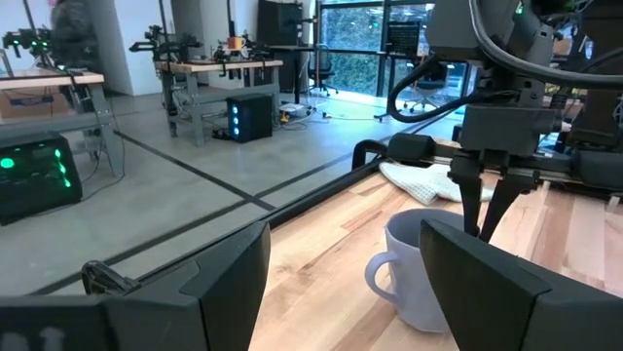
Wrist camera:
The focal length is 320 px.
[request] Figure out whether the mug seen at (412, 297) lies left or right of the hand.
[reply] right
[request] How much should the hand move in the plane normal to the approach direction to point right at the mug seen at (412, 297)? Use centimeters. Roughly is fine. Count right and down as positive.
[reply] (8, 15)
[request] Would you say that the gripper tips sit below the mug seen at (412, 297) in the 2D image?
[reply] no
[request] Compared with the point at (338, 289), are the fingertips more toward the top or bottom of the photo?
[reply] top
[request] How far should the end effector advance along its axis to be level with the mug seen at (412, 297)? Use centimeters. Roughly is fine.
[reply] 14
